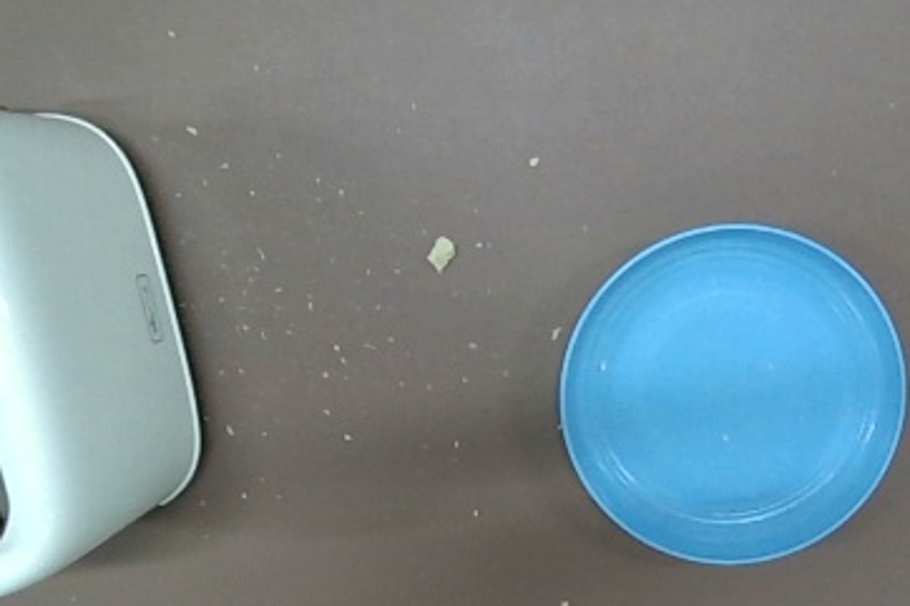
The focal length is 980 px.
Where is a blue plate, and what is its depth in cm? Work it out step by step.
Location: (735, 391)
Opposite edges: (559, 394), (906, 394)
Size in the image = 906 - 559 = 347 px
True size ≈ 20.0 cm
Distance from the camera = focal length * true size / size in the image = 980 * 20.0 / 347 = 56.5 cm
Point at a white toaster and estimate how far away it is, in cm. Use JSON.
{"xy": [64, 295], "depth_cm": 44.4}
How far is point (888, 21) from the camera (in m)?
0.552
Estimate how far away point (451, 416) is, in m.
0.580
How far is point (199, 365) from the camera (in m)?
0.573
